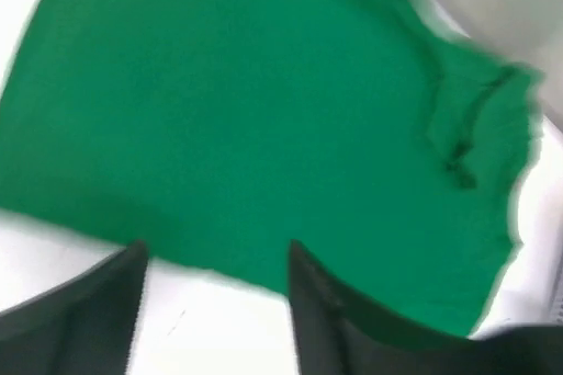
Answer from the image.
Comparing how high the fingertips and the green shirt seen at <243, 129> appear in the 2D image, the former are lower.
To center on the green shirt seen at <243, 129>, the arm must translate right.
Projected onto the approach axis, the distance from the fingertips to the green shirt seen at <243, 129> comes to 7.4 in.
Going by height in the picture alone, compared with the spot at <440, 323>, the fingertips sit higher.
